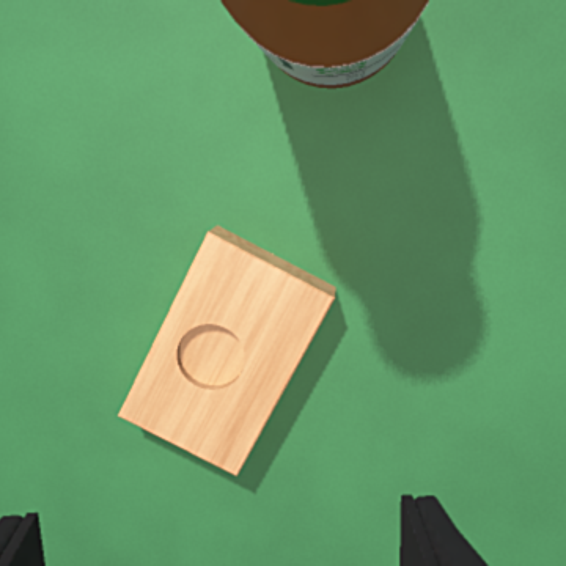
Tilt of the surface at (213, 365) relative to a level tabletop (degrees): 0
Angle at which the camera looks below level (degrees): 77
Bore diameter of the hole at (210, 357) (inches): 0.8
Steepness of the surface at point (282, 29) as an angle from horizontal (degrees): 67
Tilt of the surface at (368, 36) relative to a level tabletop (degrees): 67
